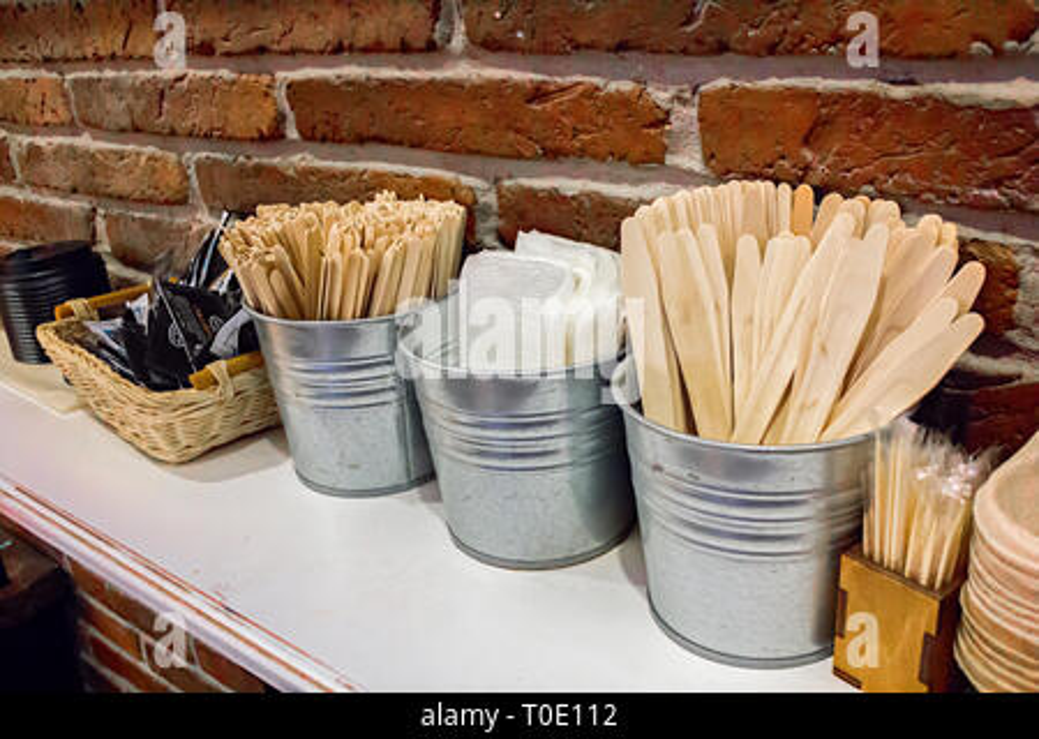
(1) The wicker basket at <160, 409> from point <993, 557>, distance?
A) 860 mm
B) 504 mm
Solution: B
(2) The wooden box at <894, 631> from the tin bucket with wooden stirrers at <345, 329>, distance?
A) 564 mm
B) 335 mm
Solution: B
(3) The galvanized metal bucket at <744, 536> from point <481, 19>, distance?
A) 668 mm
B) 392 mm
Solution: B
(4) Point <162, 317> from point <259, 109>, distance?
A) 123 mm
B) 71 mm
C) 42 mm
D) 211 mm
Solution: D
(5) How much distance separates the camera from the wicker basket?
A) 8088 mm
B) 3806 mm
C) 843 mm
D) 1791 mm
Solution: C
